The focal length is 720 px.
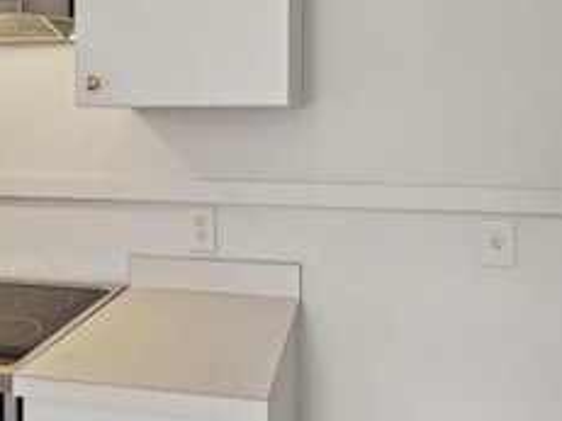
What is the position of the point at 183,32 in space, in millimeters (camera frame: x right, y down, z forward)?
(-211, -381, 1496)

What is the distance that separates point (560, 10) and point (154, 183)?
1089 millimetres

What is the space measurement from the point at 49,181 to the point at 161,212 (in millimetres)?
336

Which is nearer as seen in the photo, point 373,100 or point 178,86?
point 178,86

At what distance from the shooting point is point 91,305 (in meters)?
1.82

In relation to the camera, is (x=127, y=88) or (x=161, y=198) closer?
(x=127, y=88)

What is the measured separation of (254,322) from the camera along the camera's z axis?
1.70 meters

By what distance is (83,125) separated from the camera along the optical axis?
195 cm

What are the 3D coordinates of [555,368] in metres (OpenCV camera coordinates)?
(0.64, 0.36, 1.85)

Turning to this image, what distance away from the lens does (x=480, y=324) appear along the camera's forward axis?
186 centimetres

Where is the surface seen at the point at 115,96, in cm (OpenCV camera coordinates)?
(-36, -25, 153)

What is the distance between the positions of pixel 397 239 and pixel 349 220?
13 centimetres

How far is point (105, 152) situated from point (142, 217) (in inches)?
8.2

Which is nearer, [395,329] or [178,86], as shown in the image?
[178,86]

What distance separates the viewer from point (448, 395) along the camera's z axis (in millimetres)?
1898

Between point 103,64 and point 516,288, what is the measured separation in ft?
3.65

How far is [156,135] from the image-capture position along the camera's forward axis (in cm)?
191

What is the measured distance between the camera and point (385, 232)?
6.11 feet

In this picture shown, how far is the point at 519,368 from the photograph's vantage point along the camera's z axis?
186 centimetres

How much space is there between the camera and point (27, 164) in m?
1.99

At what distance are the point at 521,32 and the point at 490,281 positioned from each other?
0.60 metres
